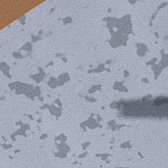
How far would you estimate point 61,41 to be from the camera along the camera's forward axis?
0.434ft

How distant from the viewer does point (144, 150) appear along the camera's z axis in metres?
0.148

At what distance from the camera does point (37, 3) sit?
12.8 centimetres

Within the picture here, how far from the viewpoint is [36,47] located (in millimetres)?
133

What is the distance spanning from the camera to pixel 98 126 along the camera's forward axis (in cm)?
14.5

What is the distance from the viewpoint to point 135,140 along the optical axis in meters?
0.146
